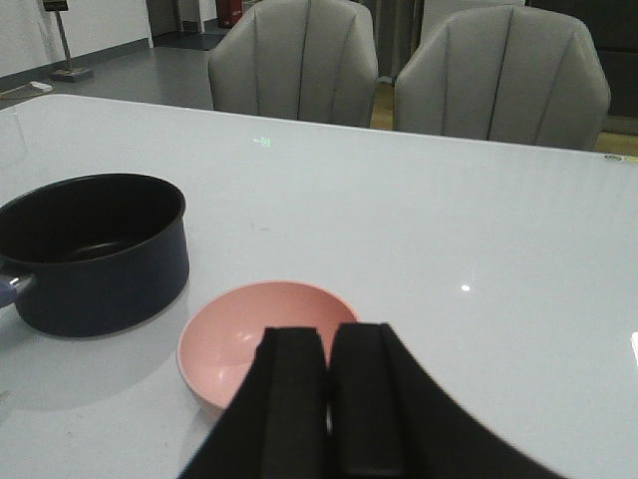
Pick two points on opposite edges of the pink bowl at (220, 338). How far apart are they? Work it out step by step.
Real span ≈ 13.5 cm
Opposite edges: (181, 373), (335, 297)
Apparent span = √((335 − 181)² + (373 − 297)²) = 172 px
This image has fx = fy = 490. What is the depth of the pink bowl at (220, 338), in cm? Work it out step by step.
Depth = focal length × real span ÷ apparent span = 490 × 13.5 ÷ 172 = 38.5 cm
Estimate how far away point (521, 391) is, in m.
0.388
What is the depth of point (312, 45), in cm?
136.5
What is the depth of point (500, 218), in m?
0.623
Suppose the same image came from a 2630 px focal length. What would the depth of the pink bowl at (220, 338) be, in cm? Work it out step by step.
Depth = focal length × real span ÷ apparent span = 2630 × 13.5 ÷ 172 = 206.4 cm
